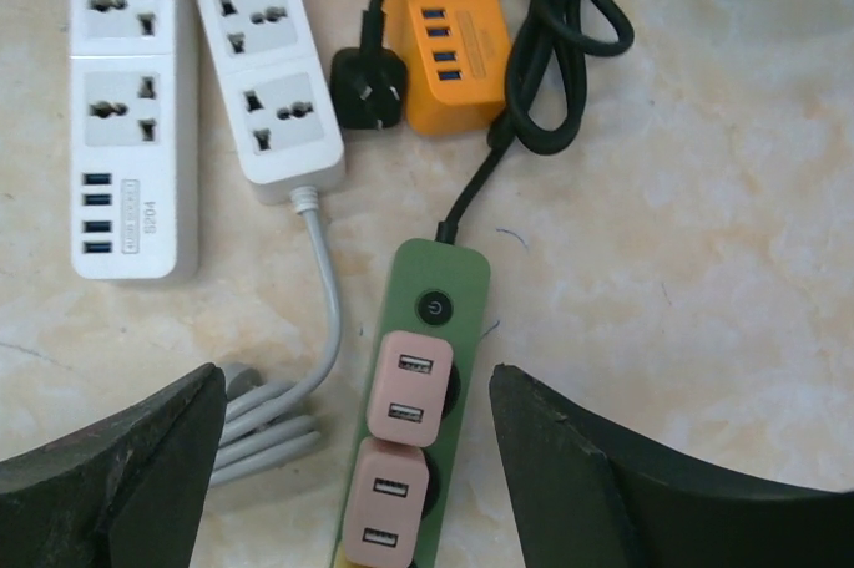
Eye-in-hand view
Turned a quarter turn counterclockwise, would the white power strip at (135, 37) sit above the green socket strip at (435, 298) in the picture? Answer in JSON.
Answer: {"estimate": "no"}
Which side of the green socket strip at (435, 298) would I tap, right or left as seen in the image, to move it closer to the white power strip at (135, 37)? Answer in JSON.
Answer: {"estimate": "right"}
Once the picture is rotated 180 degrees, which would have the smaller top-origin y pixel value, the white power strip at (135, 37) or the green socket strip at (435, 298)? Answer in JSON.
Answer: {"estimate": "the green socket strip"}
